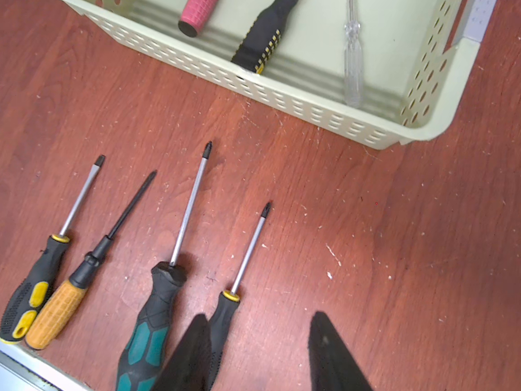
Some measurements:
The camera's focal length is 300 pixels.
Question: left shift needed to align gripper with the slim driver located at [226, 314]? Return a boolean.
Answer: True

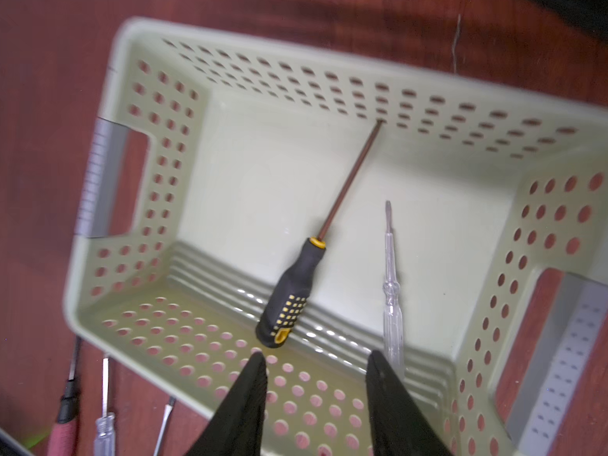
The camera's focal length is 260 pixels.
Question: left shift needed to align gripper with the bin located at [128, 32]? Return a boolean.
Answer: True

